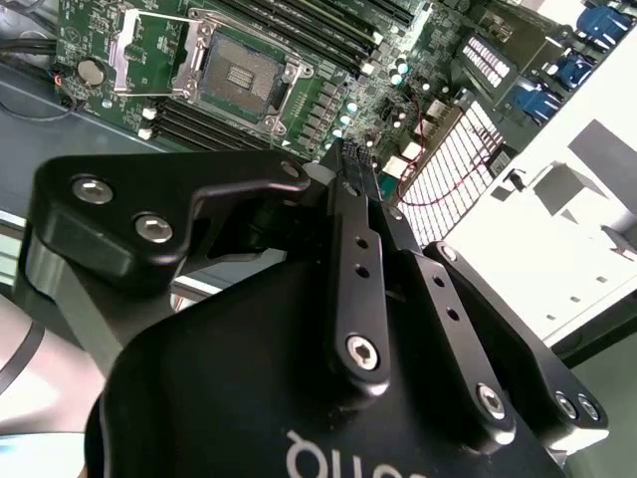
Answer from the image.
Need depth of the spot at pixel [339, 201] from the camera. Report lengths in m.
roughly 0.11 m
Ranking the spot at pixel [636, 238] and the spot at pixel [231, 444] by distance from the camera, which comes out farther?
the spot at pixel [636, 238]
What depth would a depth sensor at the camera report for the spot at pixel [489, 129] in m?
roughly 0.25 m
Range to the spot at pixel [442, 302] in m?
roughly 0.09 m
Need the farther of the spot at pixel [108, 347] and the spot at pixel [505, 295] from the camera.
the spot at pixel [505, 295]
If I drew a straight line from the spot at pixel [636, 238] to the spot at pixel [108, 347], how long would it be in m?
roughly 0.50 m
